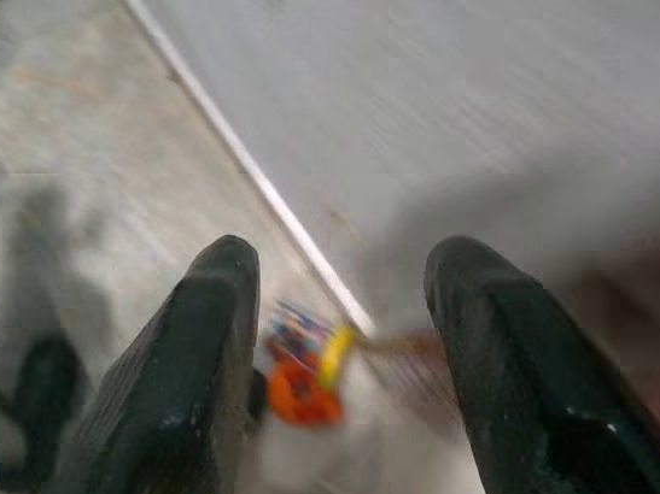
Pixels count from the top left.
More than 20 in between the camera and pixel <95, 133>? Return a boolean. true
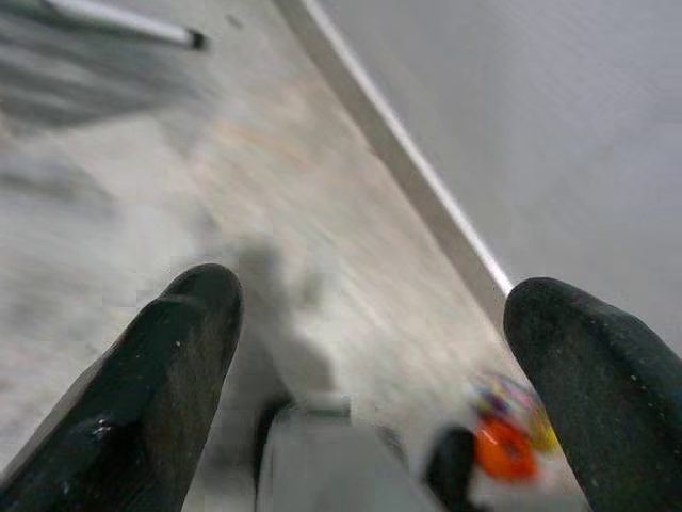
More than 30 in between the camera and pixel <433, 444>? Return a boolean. false
